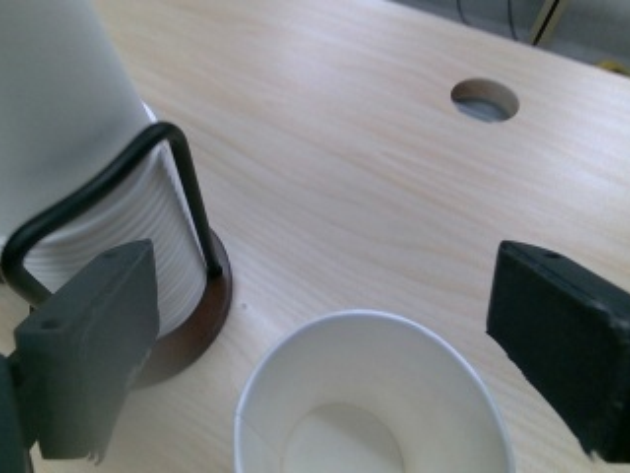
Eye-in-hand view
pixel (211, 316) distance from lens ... 21.7 centimetres.
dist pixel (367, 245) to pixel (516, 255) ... 16.6 centimetres.
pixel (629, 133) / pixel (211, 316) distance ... 31.1 centimetres.
